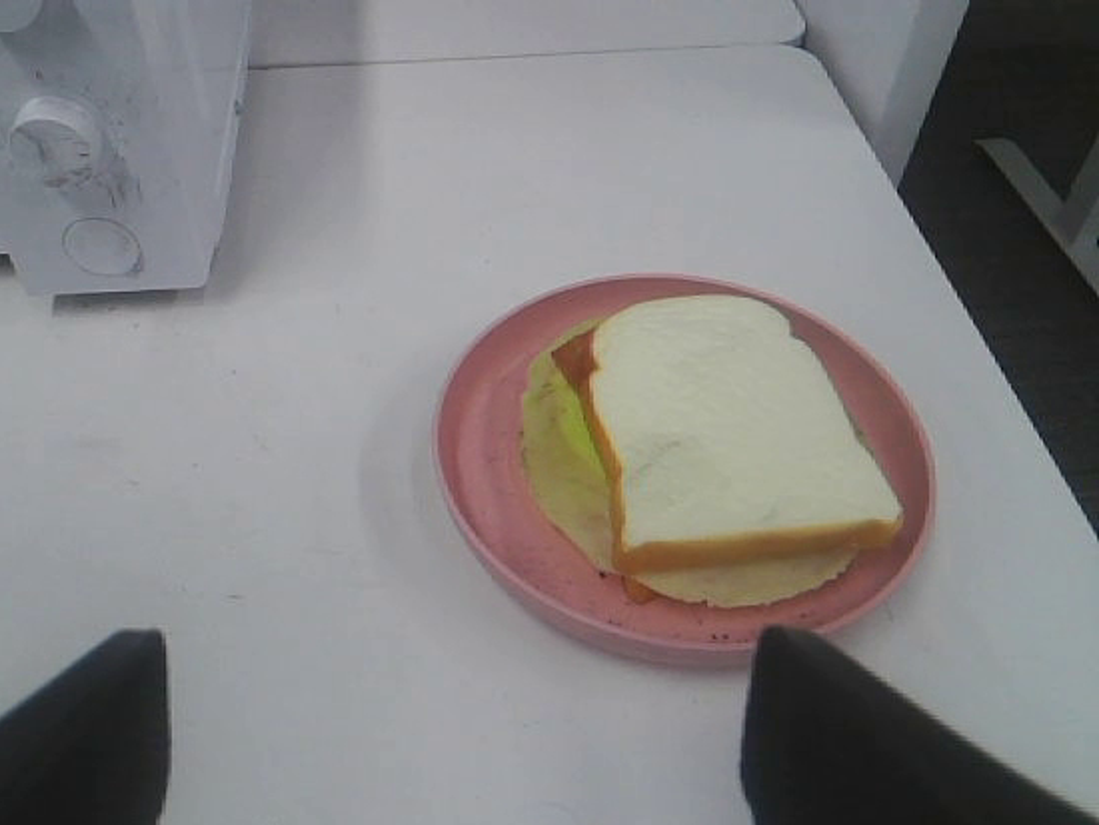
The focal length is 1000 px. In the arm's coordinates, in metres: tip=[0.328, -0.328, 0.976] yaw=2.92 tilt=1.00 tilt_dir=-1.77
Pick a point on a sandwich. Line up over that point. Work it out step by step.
Sandwich: pixel (720, 450)
Where the gripper would land: below the picture
Error right in the picture ~ 0.105 m
Error up in the picture ~ 0.189 m
Picture right, in the arm's axes = (cos(yaw), sin(yaw)) = (cos(2.92), sin(2.92)) = (-0.976, 0.220)
Picture up, in the arm's axes = (-sin(yaw), cos(yaw)) = (-0.220, -0.976)
Move = error right * picture right + error up * picture up = 0.105 * (-0.976, 0.220) + 0.189 * (-0.220, -0.976) = (-0.144, -0.161) m
Goal = tip + move = (0.328, -0.328) + (-0.144, -0.161) = (0.184, -0.489) m
Length of the move = sqrt((-0.144)**2 + (-0.161)**2) = 0.216 m
Lined up already (within 0.02 m)? 0.216 >= 0.02, so no
